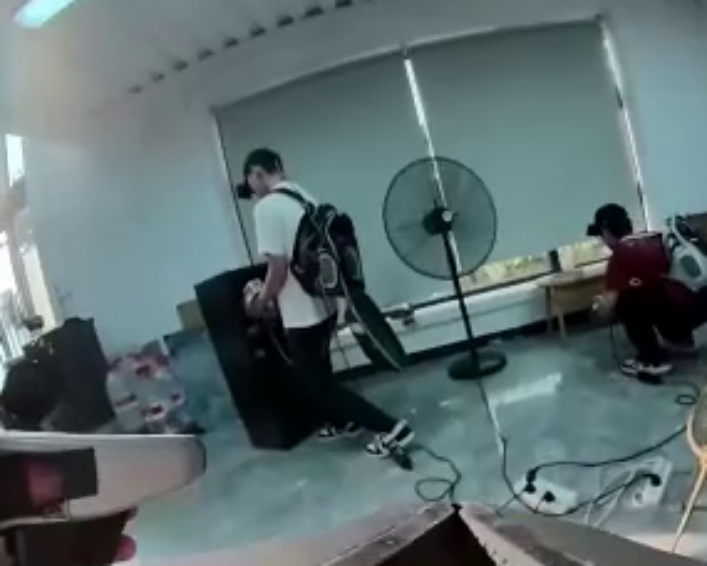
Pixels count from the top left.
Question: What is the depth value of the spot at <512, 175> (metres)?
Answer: It's 2.90 m away.

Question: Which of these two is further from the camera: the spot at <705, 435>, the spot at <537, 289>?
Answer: It's the spot at <537, 289>.

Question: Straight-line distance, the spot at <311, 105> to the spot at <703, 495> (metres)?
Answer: About 3.63 m.

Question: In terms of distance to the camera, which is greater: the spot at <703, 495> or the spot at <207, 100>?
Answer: The spot at <207, 100>, it's more distant.

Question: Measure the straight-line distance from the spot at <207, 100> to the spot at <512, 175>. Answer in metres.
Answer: Looks like 2.72 m.

